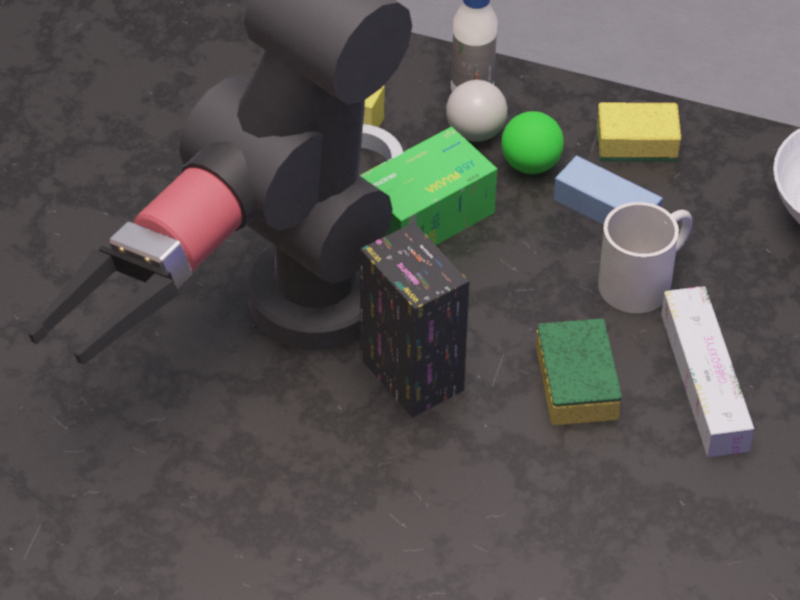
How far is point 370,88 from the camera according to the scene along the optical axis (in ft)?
7.80

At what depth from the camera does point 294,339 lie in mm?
2581

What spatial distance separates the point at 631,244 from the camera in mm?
2660

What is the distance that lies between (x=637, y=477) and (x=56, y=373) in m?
0.59

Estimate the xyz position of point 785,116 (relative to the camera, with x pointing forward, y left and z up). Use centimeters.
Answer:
(417.3, -63.1, 30.0)

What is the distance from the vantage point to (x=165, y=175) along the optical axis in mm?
2756

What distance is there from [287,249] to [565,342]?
295mm

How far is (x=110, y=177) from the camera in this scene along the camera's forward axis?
275.3cm

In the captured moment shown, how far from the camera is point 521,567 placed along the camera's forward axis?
241.7 cm

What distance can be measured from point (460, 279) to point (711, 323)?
294 millimetres

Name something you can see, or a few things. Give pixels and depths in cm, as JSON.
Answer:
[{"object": "block", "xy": [597, 190], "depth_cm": 270.0}]

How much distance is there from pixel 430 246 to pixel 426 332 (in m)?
0.08

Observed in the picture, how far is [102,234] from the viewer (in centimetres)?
269.7

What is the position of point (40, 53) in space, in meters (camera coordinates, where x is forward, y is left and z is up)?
(2.881, 0.406, 0.279)

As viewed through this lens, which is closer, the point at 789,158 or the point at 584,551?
the point at 584,551

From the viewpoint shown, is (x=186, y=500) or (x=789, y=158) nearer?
(x=186, y=500)

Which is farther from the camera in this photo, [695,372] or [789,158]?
[789,158]

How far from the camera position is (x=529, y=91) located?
112.19 inches
